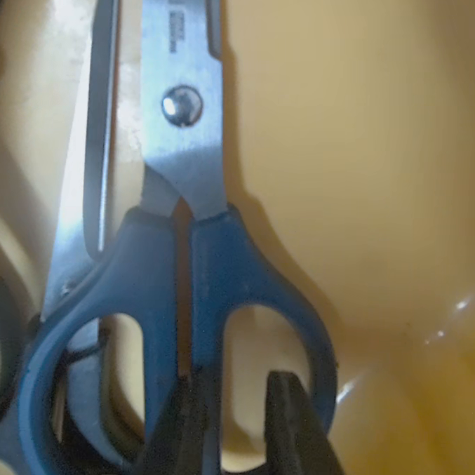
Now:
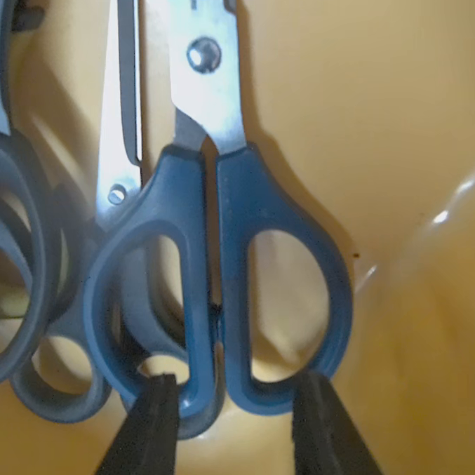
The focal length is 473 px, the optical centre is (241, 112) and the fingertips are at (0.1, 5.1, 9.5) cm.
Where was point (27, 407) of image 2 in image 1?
out of view
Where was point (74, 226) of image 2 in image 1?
[14, 331]
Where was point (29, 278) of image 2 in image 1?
out of view
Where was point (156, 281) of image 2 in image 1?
[111, 391]
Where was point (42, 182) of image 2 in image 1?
out of view
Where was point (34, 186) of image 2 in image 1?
out of view
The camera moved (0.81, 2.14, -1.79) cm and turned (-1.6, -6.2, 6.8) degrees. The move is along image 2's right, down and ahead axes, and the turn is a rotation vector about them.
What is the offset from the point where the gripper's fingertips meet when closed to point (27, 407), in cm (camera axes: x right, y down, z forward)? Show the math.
Same point in image 1: out of view, so can't triangulate
Estimated depth ≈ 13.9 cm
Right of the camera ≈ -6.3 cm
Down from the camera ≈ 8.1 cm
Offset = (right, down, depth) − fingertips = (-6.3, 8.1, 13.9) − (0.1, 5.1, 9.5) = (-6.4, 3.0, 4.4) cm
Between the fingers? no
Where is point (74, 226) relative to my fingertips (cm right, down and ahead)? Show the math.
Same point in image 1: (14, 331)
Lens distortion: small
Corrected for the turn = (14, 331) rotated by (1.6, 6.2, -6.8) degrees = (101, 328)
Parallax in y = 328 − 226 = 102 px
Pixels from centre = 328 − 112 = 216 px
Depth = (focal length × move down − pixels from centre × move ahead) / parallax = (473 × 2.14 − 216 × (-1.79)) / 102 = (1012.22 − (-386.64)) / 102 = 1398.86 / 102 = 13.7 cm
Right of the camera ≈ -4.8 cm
Down from the camera ≈ 3.1 cm
Offset = (right, down, depth) − fingertips = (-4.8, 3.1, 13.7) − (0.1, 5.1, 9.5) = (-4.9, -2.0, 4.2) cm
Between the fingers? no
